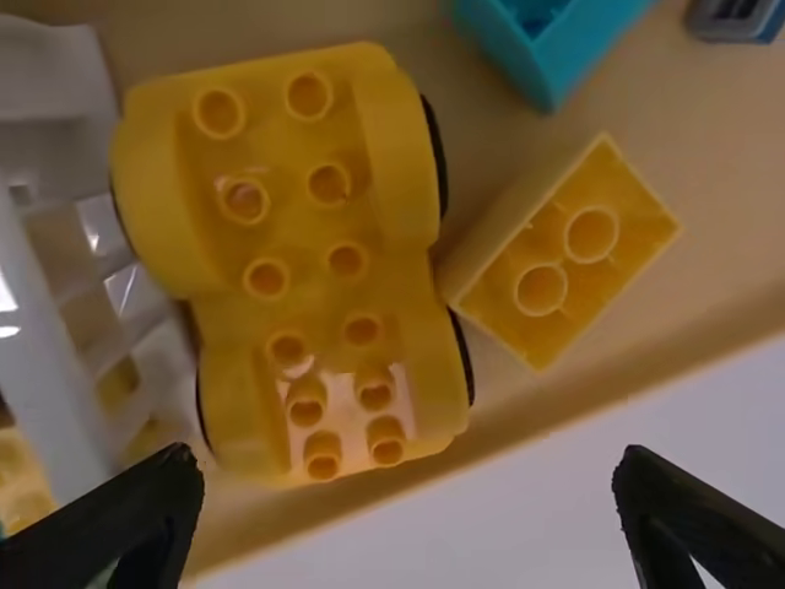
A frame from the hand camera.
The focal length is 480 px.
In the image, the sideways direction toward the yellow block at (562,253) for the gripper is right.
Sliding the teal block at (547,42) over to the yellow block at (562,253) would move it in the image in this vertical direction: down.
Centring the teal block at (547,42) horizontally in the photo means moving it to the left.
